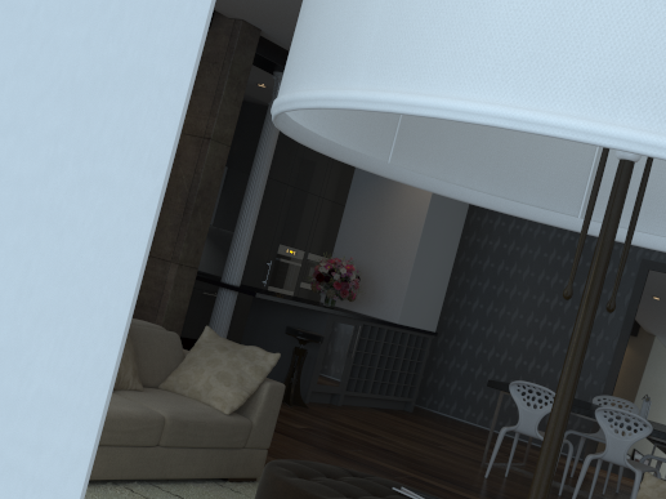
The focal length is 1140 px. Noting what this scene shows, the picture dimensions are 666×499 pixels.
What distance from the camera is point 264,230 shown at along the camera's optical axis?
541 inches

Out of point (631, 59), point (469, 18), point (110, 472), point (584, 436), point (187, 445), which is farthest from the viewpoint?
point (584, 436)

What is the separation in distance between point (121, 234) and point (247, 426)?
593cm

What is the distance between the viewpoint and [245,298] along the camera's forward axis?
1369cm

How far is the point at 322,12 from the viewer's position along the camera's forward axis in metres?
1.01

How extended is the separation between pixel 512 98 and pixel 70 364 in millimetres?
627

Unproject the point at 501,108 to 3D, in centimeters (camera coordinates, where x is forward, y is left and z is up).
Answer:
(85, -12, 10)

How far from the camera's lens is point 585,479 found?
11.2 m

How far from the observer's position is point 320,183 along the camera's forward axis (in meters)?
14.5

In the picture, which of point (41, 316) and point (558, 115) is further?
point (558, 115)

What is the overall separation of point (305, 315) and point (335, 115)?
32.3 feet

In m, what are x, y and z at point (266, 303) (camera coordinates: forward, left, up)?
(11.41, 0.67, -0.54)

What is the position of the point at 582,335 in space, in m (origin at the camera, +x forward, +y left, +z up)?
(1.14, -0.24, -0.08)

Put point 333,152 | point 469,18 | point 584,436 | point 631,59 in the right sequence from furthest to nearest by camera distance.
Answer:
point 584,436
point 333,152
point 469,18
point 631,59

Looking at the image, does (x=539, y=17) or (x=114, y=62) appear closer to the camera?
(x=114, y=62)

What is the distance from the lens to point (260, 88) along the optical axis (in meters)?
12.2

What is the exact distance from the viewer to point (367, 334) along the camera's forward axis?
11.8m

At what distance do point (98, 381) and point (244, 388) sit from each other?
5.92 m

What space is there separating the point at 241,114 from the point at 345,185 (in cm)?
211

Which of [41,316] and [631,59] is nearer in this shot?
[41,316]

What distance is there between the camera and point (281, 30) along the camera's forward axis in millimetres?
8953

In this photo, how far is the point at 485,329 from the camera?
13636 millimetres

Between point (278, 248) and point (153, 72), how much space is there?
45.3 ft
